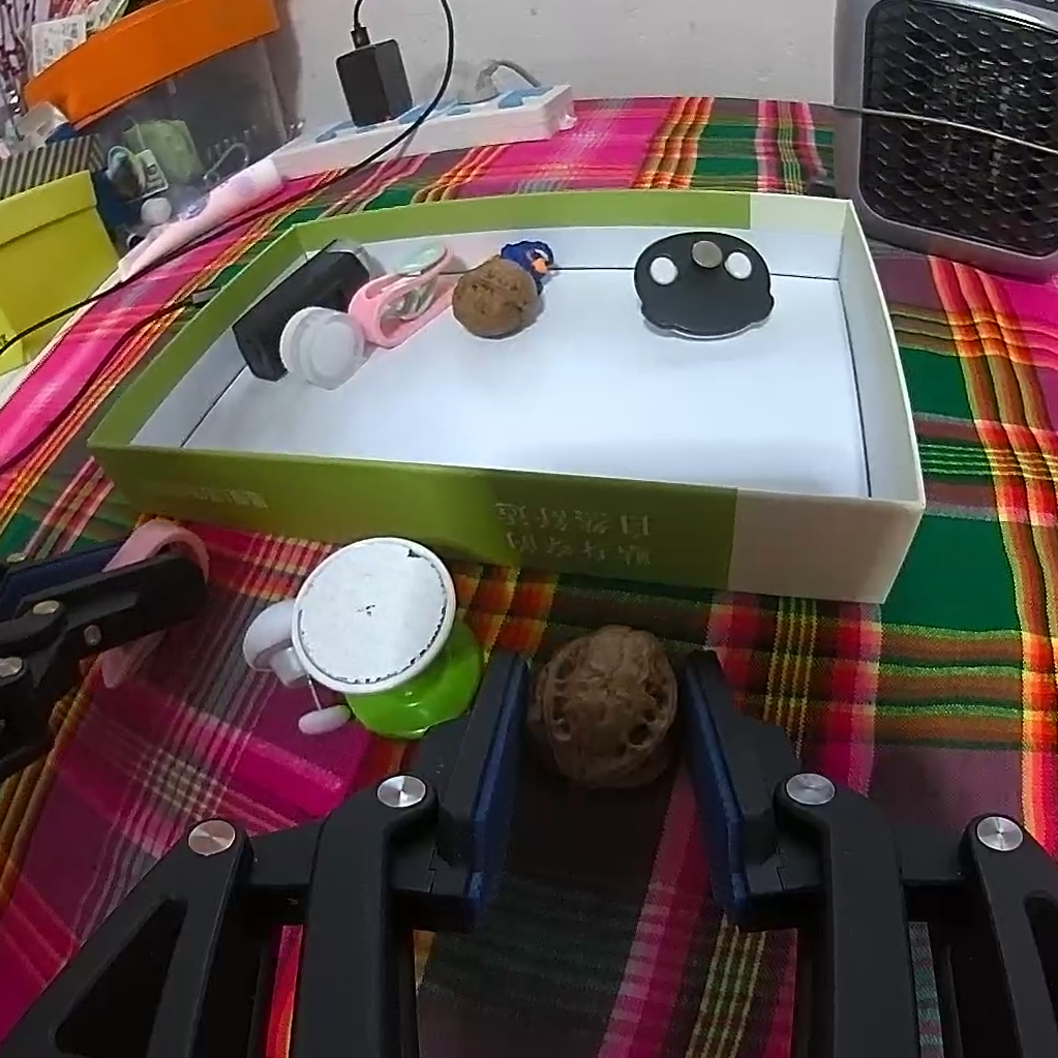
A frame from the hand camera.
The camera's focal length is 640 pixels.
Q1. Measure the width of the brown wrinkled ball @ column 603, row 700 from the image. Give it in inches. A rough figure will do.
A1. 1

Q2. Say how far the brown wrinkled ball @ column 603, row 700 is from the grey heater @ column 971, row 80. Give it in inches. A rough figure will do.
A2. 10

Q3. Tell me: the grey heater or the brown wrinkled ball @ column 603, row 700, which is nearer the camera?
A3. brown wrinkled ball

